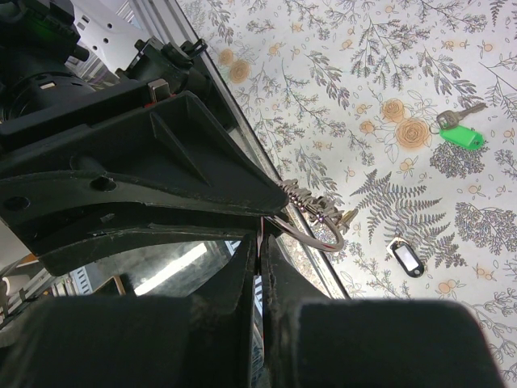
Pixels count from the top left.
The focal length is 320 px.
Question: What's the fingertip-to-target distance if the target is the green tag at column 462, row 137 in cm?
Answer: 34.2 cm.

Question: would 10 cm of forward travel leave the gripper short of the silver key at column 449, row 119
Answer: Yes.

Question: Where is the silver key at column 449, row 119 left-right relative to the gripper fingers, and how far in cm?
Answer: Right by 23.0 cm.

